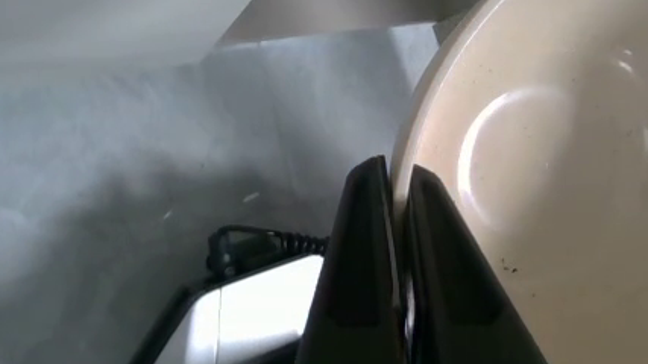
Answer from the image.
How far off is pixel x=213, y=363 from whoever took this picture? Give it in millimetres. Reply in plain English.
Relative to the camera, pixel x=213, y=363 sits at a depth of 518 millimeters.

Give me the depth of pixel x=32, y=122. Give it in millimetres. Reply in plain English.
Pixel x=32, y=122 appears at a camera distance of 662 millimeters.

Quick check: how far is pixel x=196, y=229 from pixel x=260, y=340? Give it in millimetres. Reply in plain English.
Straight-line distance, pixel x=196, y=229 to pixel x=260, y=340: 262 millimeters.

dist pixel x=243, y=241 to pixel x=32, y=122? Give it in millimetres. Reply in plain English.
The direct distance between pixel x=243, y=241 and pixel x=32, y=122 works out to 334 millimeters.

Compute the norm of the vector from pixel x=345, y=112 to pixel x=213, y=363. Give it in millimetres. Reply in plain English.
A straight line from pixel x=345, y=112 to pixel x=213, y=363 would be 485 millimeters long.

